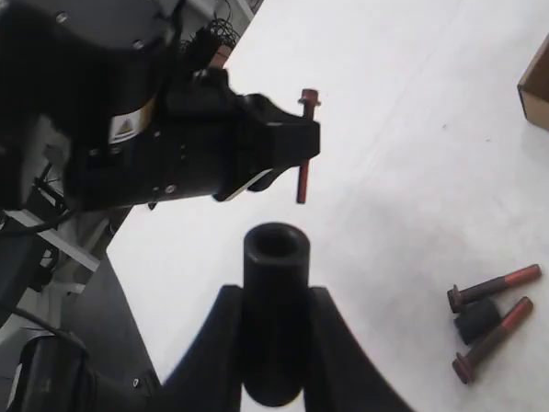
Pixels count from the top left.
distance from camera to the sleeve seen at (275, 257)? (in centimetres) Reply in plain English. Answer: The sleeve seen at (275, 257) lies at roughly 10.3 cm from the camera.
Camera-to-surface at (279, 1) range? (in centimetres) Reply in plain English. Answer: The camera is separated from the surface at (279, 1) by 78.1 cm.
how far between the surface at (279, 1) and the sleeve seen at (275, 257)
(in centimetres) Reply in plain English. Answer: The straight-line distance between the surface at (279, 1) and the sleeve seen at (275, 257) is 77.3 cm.
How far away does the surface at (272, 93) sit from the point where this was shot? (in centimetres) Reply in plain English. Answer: The surface at (272, 93) sits 66.6 cm from the camera.
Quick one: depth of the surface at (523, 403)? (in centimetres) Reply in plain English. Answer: In camera coordinates, the surface at (523, 403) has a depth of 31.9 cm.
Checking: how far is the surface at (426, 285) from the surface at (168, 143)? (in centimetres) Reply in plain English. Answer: The straight-line distance between the surface at (426, 285) and the surface at (168, 143) is 26.5 cm.
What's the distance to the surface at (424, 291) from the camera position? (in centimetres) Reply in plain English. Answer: The surface at (424, 291) is at a depth of 39.7 cm.
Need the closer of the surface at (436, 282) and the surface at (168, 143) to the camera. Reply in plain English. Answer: Of the surface at (436, 282) and the surface at (168, 143), the shallower in depth is the surface at (168, 143).
